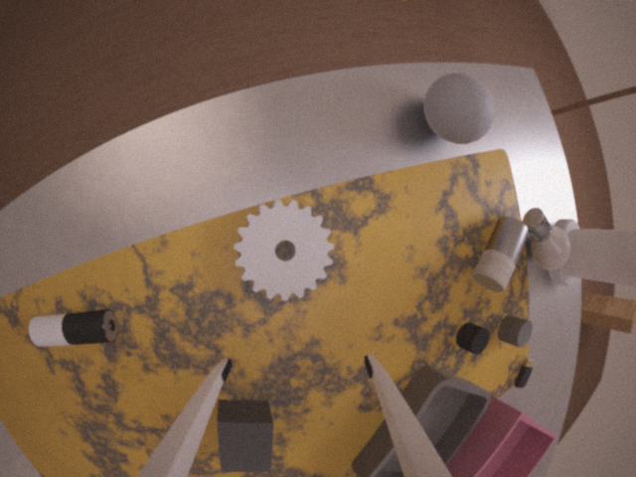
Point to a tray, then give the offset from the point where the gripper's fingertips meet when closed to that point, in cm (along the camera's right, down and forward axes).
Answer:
(436,421), offset (12.9, 10.8, 6.5)

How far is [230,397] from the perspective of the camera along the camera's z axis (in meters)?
0.164

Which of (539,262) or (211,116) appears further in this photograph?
(539,262)

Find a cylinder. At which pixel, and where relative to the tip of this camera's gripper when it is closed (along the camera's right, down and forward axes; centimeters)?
[515, 331], offset (20.5, 1.9, 6.4)

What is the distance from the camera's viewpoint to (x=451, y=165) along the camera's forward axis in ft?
0.688

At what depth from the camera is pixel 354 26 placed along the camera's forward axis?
3.887ft

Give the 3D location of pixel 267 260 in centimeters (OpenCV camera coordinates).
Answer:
(-2.9, 1.3, 15.8)

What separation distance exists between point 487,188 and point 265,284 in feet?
0.698

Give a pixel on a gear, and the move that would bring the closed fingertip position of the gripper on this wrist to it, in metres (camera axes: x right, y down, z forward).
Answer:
(301,253), offset (0.002, -0.063, 0.015)

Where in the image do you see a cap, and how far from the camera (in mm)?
(472, 338), 198 mm

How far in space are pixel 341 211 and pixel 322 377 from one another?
118 mm

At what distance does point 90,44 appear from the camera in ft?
2.647

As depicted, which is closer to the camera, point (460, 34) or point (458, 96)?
point (458, 96)

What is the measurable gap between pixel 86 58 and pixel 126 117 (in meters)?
0.493

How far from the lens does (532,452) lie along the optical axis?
0.795 feet

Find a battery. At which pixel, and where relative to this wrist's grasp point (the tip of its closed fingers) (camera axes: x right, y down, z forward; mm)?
(75, 328), offset (-136, -17, -32)

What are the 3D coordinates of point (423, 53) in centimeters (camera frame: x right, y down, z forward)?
(62.9, -110.1, 131.0)

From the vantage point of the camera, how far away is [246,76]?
105.0cm

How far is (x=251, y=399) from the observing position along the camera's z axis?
0.169 m

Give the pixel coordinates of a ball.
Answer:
(459, 108)

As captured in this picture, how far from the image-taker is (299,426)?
0.586ft

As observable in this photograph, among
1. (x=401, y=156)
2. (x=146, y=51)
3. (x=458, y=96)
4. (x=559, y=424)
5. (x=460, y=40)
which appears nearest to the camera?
(x=458, y=96)

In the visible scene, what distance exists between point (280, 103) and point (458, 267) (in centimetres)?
19.0
